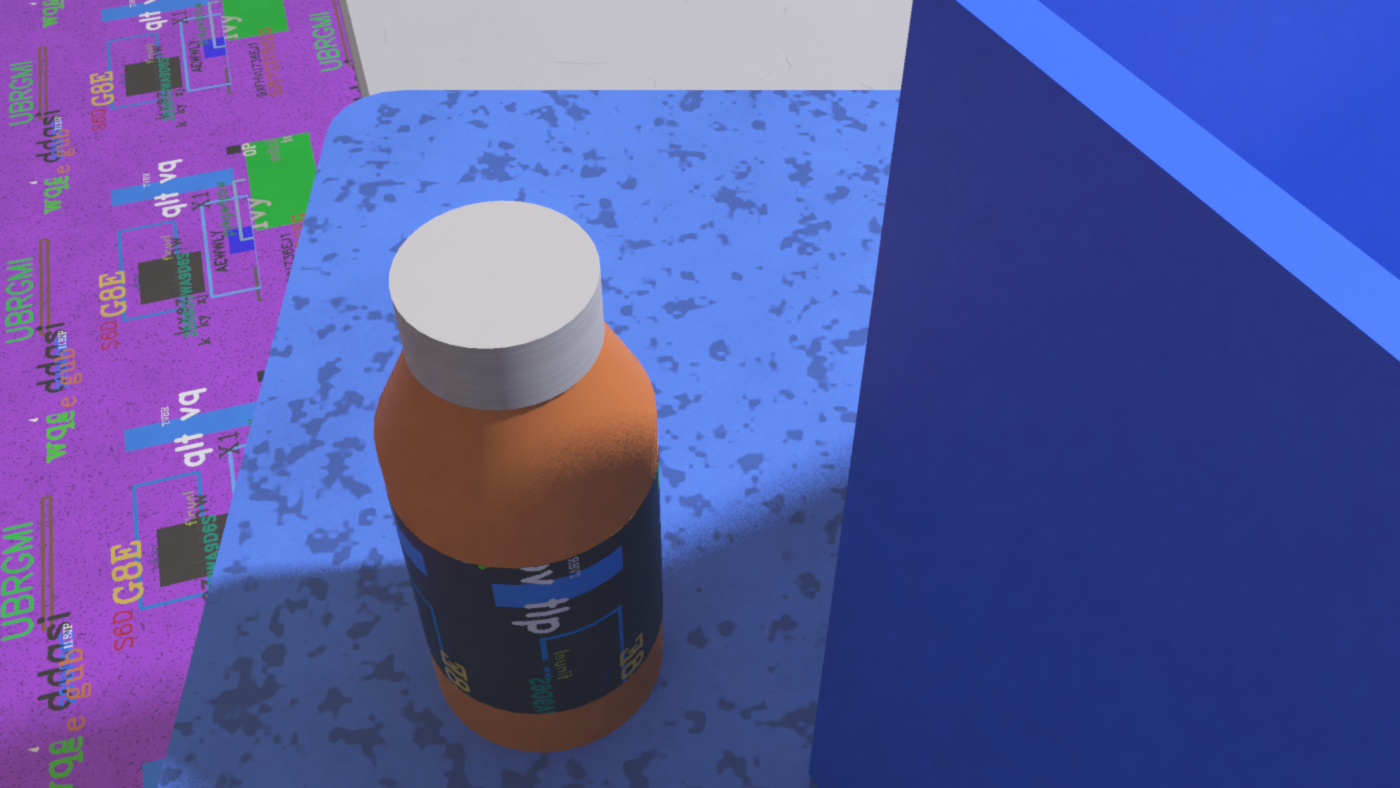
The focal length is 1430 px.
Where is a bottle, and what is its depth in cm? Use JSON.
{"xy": [523, 477], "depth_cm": 21.0}
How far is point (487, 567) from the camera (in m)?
0.222
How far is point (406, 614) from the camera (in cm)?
28.8
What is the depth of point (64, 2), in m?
1.797
